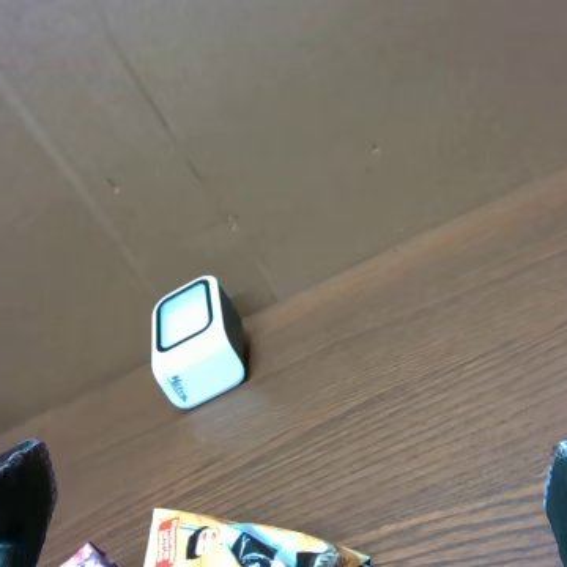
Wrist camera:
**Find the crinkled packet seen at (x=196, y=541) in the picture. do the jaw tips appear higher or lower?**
Higher.

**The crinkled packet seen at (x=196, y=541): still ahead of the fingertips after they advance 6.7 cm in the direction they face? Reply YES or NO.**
YES.

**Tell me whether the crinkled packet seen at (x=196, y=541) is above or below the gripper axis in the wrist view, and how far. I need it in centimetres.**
17.8 down

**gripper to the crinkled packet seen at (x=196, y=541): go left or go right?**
left

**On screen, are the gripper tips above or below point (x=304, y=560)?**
Above.

